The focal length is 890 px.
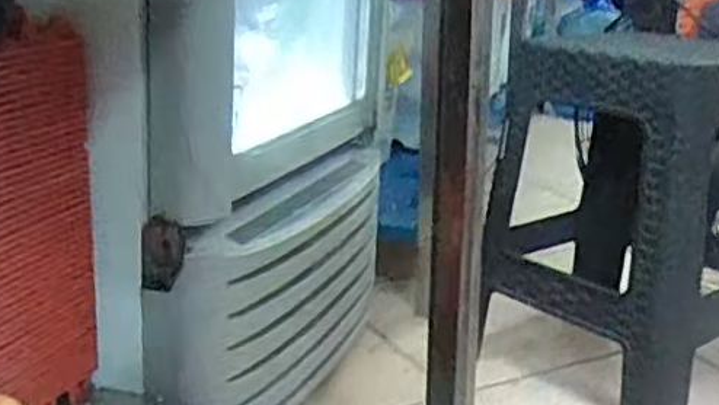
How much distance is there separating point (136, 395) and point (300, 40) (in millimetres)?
571

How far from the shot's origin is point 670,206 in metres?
1.093

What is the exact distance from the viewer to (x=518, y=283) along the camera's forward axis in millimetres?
1237

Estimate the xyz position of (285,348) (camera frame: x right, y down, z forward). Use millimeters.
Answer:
(-86, 172, 1052)

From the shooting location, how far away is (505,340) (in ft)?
4.566

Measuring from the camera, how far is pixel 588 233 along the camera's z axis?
1542mm

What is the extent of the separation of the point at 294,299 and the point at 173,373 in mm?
195

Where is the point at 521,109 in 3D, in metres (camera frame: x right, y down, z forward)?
(0.225, -0.128, 1.224)

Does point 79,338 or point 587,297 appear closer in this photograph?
point 79,338

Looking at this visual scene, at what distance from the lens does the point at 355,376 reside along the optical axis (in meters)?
1.254

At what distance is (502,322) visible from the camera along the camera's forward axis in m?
1.413

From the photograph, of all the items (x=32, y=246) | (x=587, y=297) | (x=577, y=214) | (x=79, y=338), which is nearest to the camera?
(x=32, y=246)

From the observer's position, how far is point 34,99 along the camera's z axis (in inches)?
28.28

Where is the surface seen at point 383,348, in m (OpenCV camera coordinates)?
(0.036, 0.220, 1.347)

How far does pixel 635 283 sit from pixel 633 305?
3.2cm

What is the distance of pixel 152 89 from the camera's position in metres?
1.067

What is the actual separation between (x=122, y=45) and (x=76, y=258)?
0.248 meters

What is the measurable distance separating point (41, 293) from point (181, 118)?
420mm

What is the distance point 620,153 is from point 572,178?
0.124 metres

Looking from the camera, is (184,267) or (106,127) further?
(106,127)

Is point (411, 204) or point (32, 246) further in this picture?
point (411, 204)

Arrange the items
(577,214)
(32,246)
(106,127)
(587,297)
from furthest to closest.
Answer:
(577,214)
(587,297)
(106,127)
(32,246)

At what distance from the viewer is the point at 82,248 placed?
82.3cm
